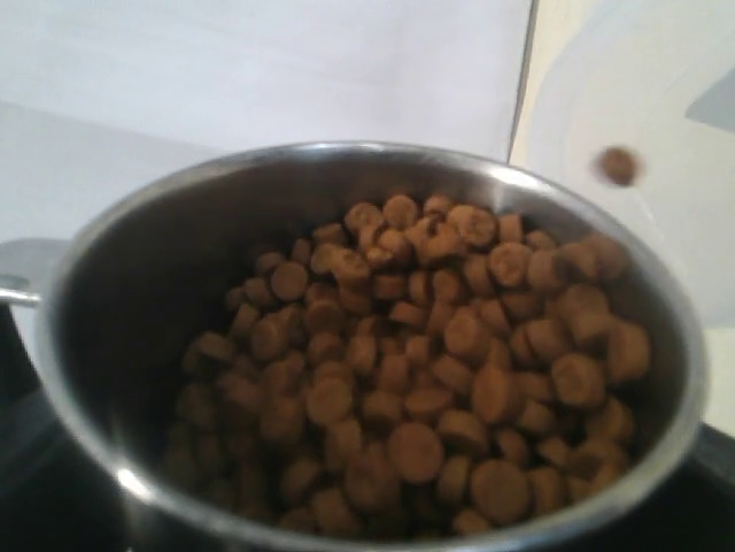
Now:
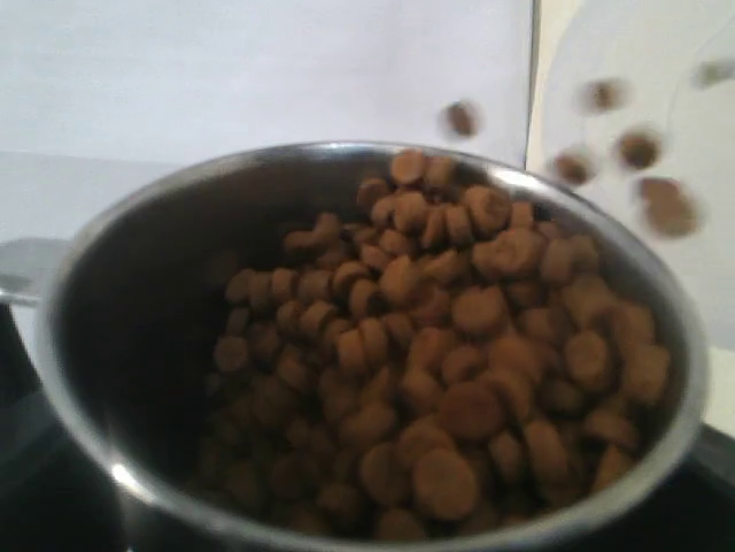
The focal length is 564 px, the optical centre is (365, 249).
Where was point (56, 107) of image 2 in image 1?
[63, 67]
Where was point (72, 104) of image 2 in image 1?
[79, 66]
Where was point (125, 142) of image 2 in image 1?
[126, 111]
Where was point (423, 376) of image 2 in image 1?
moved
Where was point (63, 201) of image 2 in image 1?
[56, 160]
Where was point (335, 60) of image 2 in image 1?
[337, 66]
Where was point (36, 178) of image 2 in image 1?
[32, 133]
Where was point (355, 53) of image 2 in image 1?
[356, 62]
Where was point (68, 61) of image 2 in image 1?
[81, 25]
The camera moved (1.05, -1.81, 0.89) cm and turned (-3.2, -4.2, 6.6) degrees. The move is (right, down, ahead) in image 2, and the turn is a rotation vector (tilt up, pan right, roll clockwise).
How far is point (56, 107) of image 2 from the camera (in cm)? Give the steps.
Match in image 1: (63, 67)
Lens distortion: small
Without the rotation = (63, 67) rotated by (3.2, 4.2, -6.6) degrees = (89, 72)
Shift in y = 72 - 107 = -35 px
Pixels from centre = 72 - 249 = -177 px
Depth = (focal length * move down - pixels from centre * move ahead) / shift = (564 * (-1.81) - (-177) * 0.89) / (-35) = (-1020.84 - (-157.53)) / (-35) = -863.31 / (-35) = 24.7 cm
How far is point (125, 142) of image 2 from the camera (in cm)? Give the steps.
Match in image 1: (126, 111)
Lens distortion: small
Without the rotation = (126, 111) rotated by (3.2, 4.2, -6.6) degrees = (155, 108)
Shift in y = 108 - 142 = -34 px
Pixels from centre = 108 - 249 = -141 px
Depth = (focal length * move down - pixels from centre * move ahead) / shift = (564 * (-1.81) - (-141) * 0.89) / (-34) = (-1020.84 - (-125.49)) / (-34) = -895.35 / (-34) = 26.3 cm
